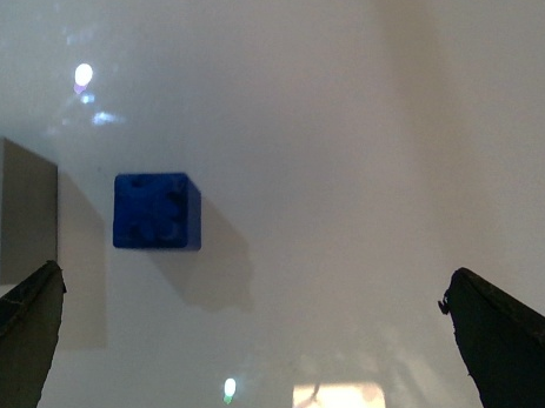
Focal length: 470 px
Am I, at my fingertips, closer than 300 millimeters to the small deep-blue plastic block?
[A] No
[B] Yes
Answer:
[B] Yes
